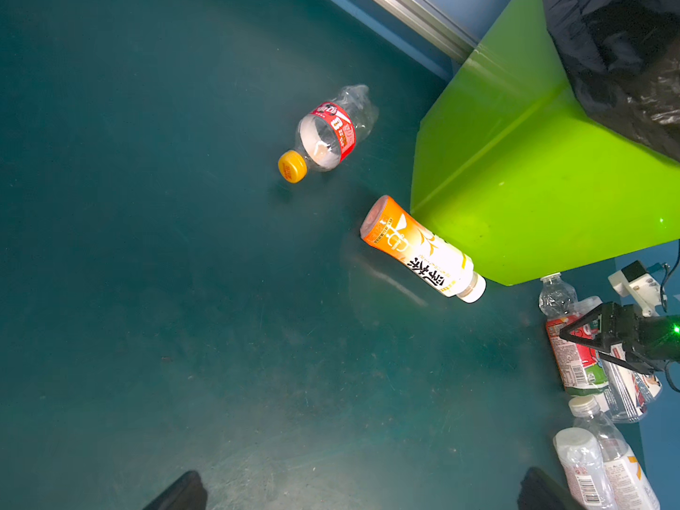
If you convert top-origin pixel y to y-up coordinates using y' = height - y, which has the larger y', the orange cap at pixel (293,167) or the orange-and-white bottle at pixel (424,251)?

the orange cap

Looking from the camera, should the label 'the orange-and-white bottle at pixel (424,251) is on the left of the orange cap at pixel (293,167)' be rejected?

yes

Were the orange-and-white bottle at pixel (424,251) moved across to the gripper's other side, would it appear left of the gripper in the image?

yes

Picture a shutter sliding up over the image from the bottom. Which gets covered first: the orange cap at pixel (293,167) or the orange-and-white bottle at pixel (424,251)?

the orange-and-white bottle

